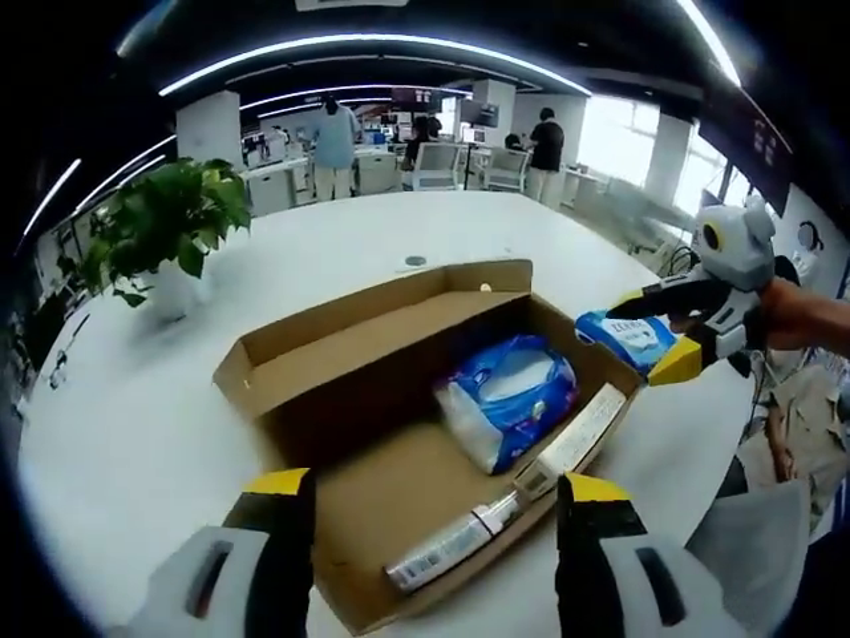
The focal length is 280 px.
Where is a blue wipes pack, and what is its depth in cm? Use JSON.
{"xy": [635, 332], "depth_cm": 33.5}
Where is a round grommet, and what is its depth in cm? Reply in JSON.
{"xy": [416, 262], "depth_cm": 50.4}
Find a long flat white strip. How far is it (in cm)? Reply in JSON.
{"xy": [533, 485], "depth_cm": 19.2}
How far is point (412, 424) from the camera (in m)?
0.260
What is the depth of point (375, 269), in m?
0.480
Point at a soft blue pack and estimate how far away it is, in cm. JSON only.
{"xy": [511, 399], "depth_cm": 22.5}
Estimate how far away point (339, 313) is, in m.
0.325
